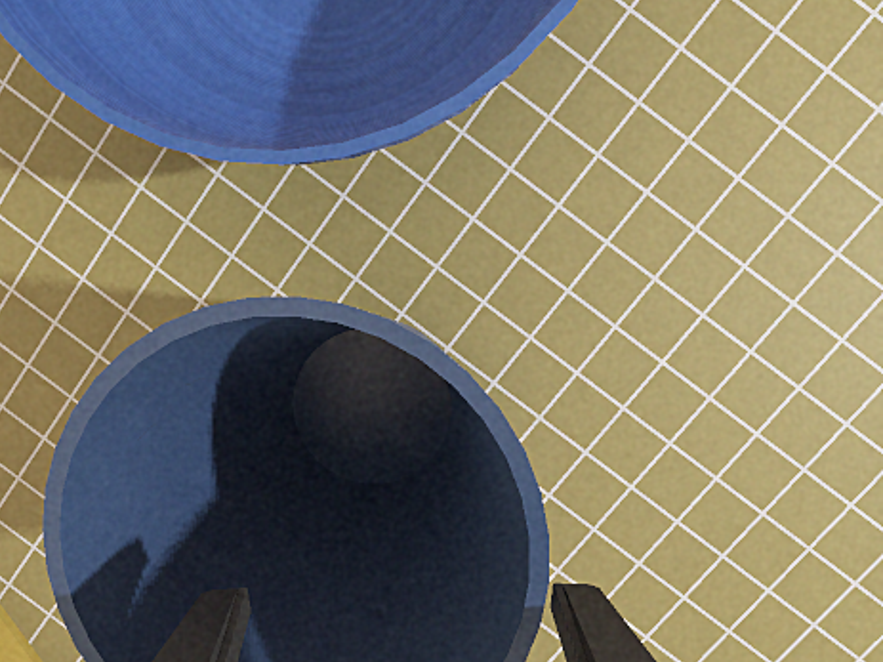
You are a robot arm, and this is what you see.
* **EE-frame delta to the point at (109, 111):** 0.064 m left, 0.071 m up, 0.071 m forward
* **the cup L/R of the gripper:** left
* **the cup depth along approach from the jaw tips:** 0.064 m
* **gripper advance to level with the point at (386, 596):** 0.031 m
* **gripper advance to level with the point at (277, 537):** 0.050 m
